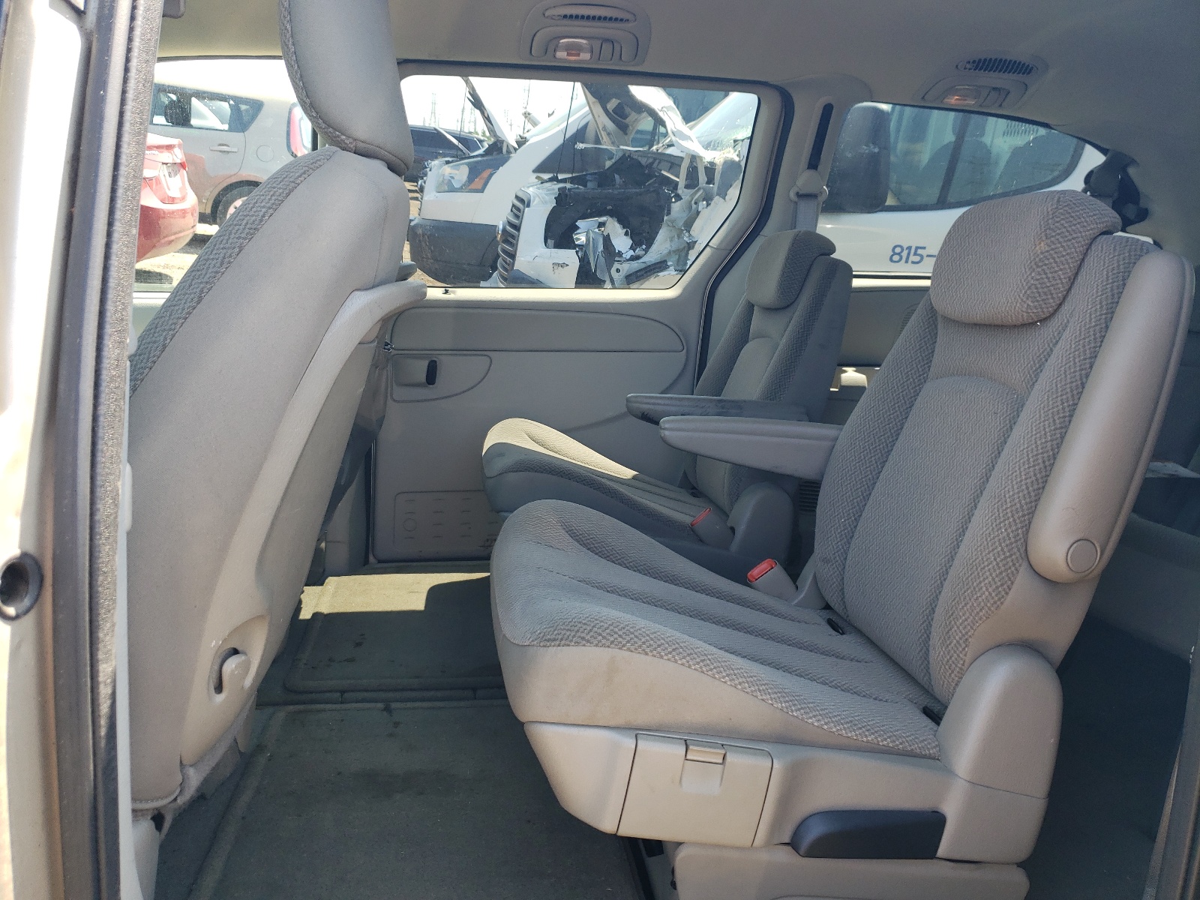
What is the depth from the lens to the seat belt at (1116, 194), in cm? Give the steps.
Edge pixels: (1094, 167), (1146, 218)
Physical span parallel to the image plane: about 18.3 cm
Span in the image = sqrt((1146 - 1094)^2 + (218 - 167)^2) = 73 px
Focal length: about 900 px
Distance = focal length * physical span / span in the image = 900 * 18.3 / 73 = 225.6 cm
